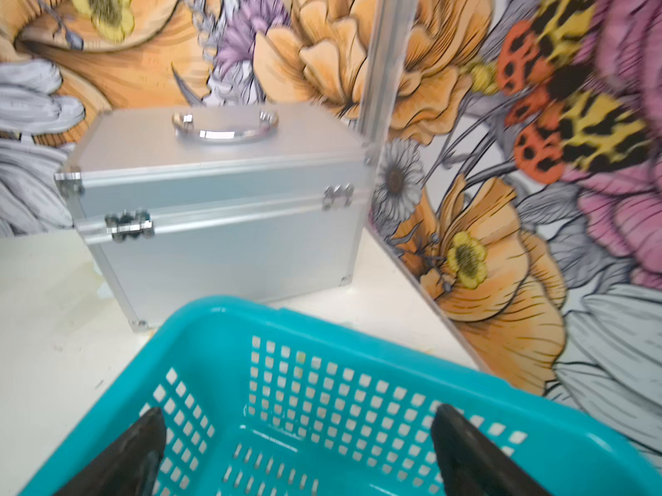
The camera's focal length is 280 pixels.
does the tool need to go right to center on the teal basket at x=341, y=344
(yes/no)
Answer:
yes
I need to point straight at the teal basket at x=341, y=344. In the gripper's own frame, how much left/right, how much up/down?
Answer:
right: 0.027 meters, down: 0.038 meters
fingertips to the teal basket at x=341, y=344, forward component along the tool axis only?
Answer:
0.075 meters
